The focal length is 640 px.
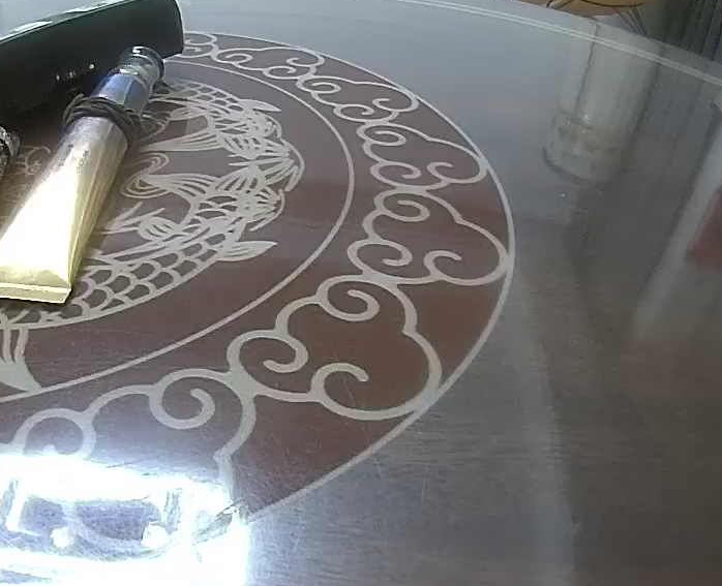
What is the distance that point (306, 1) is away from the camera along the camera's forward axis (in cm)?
41.7

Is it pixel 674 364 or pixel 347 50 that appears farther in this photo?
pixel 347 50

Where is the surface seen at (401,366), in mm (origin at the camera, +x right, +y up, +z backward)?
(11, -19, -163)

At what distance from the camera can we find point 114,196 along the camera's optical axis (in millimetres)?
208

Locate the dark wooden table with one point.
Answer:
[550, 555]

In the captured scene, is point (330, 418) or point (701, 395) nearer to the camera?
point (330, 418)

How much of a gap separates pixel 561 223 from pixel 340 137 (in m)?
0.092

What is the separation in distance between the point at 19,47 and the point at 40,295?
0.130 m

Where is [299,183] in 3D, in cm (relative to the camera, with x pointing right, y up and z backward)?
(-2.1, 3.9, -22.4)

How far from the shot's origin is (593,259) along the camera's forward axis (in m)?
0.216

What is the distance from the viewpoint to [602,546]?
13.1cm

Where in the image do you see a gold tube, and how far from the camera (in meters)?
(60, 205), 0.182 meters

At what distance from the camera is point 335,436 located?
0.469ft

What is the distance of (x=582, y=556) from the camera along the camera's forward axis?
0.420 ft

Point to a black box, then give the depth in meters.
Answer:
[74, 59], 0.247 meters

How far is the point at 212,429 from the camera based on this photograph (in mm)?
140

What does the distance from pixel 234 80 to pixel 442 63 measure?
0.119m

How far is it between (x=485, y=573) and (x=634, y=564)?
0.039m

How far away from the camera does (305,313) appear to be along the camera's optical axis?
0.566 ft

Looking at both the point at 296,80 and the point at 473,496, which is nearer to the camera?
the point at 473,496
